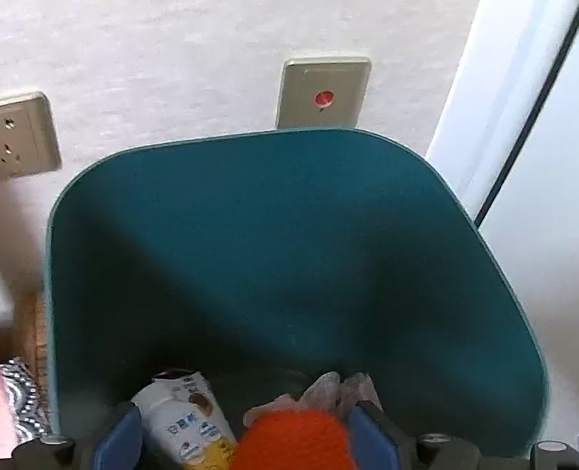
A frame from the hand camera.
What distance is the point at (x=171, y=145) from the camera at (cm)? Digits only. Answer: 28.1
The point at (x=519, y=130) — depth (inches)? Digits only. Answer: 20.1
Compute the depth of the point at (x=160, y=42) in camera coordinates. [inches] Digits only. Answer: 15.5
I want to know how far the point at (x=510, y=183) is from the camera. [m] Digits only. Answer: 0.554
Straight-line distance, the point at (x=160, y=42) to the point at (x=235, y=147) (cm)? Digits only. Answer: 15.6
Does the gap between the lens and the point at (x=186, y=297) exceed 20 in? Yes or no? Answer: No.
